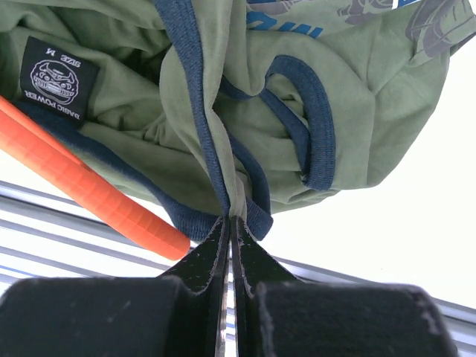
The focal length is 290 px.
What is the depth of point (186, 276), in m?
0.075
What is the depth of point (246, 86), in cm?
17.2
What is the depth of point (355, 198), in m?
0.256
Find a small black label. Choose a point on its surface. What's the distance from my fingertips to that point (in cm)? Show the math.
Where the fingertips would meet: pixel (230, 220), depth ≈ 14.9 cm
Small black label: pixel (56, 79), depth ≈ 17.8 cm
Forward = object depth − fingertip depth = 17.8 − 14.9 = 2.9 cm
Right of the fingertips ≈ -10.8 cm
Down from the fingertips ≈ -8.3 cm
Total distance = √(forward² + right² + down²) = √(2.9² + (-10.8)² + (-8.3)²) = 13.9 cm
